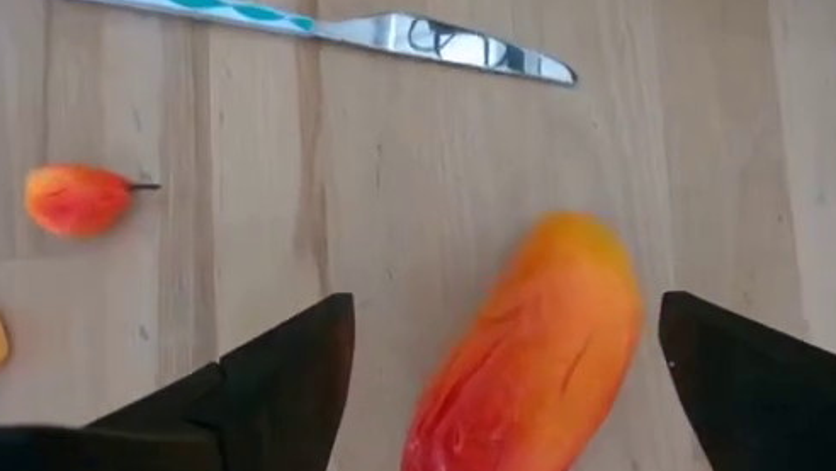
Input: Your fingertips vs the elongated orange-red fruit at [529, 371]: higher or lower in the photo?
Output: Higher.
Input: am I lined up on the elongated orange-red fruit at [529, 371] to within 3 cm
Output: No.
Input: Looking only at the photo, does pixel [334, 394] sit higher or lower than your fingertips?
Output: Lower.
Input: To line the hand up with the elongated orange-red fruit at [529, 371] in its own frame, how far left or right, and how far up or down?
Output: Right: 0.012 m / down: 0.046 m.
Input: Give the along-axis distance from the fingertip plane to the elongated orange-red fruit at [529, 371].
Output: 0.045 m.
